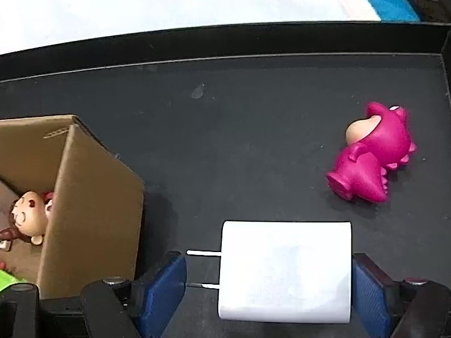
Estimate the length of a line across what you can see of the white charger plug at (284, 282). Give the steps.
Actual span ≈ 3.2 cm
Edges: (284, 322), (285, 222)
Apparent span = sqrt((285 - 284)^2 + (322 - 222)^2) = 100 px
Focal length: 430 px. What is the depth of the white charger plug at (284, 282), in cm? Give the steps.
Distance = focal length * actual span / apparent span = 430 * 3.2 / 100 = 13.8 cm
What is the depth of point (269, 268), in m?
0.131
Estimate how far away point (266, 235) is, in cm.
13.6
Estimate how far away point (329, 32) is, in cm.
30.4
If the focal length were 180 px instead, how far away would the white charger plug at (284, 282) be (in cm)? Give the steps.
Distance = focal length * actual span / apparent span = 180 * 3.2 / 100 = 5.8 cm
